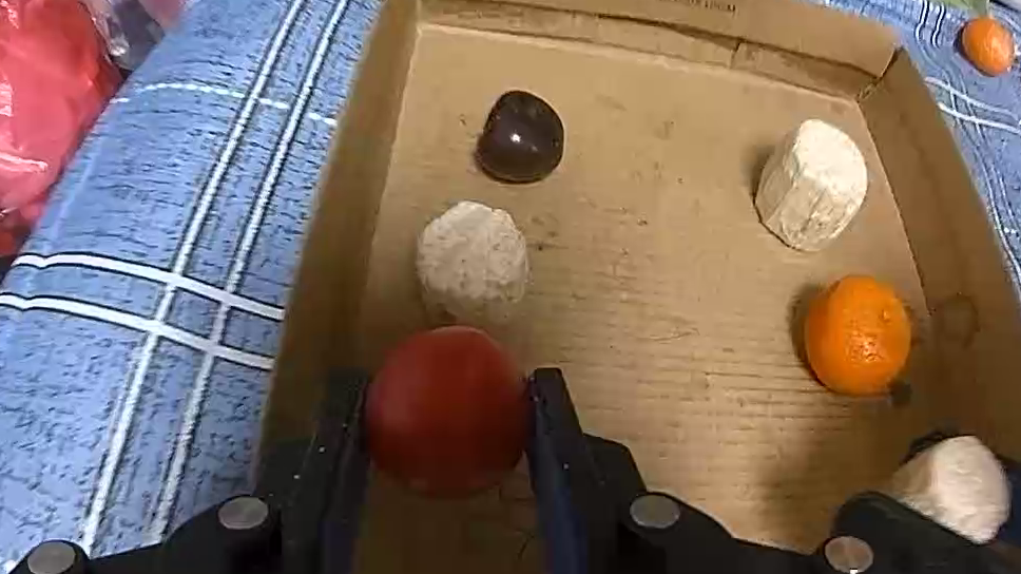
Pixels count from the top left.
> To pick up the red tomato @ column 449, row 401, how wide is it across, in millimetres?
Something like 28 millimetres.
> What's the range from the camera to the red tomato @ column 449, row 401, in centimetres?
Maybe 10.3 centimetres.
